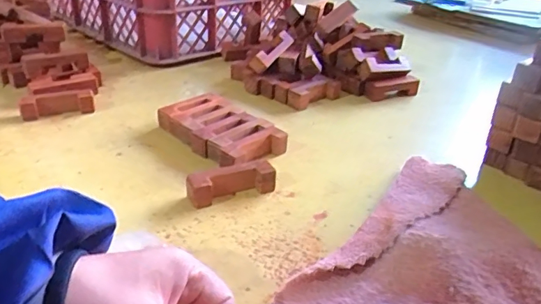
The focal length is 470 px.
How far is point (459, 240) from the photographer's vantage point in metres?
0.333

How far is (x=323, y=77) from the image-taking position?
63.1cm

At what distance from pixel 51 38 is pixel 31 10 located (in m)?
0.062

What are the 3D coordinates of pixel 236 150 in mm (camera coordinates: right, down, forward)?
(-32, -2, 450)

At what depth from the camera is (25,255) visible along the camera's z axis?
20.3cm

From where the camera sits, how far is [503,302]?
283mm

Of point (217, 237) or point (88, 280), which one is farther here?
point (217, 237)

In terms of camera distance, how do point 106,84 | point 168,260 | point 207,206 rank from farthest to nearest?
point 106,84
point 207,206
point 168,260

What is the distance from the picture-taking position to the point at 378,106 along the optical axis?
61.9cm

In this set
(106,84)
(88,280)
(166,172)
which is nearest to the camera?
(88,280)

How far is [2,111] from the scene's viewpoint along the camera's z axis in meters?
0.543

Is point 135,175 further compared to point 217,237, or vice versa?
point 135,175

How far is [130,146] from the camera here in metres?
0.493

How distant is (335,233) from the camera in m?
0.383

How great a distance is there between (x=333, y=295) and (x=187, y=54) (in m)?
0.485

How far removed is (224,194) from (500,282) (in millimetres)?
225

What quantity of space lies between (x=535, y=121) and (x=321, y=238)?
0.227 meters

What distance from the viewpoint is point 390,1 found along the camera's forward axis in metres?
1.248

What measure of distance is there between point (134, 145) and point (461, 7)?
780 millimetres

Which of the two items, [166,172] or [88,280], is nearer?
[88,280]

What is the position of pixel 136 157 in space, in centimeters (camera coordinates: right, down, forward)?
(-13.5, 0.5, 47.9)

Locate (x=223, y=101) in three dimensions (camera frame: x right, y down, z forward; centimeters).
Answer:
(-5.4, -5.8, 54.0)

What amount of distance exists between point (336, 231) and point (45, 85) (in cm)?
39.8
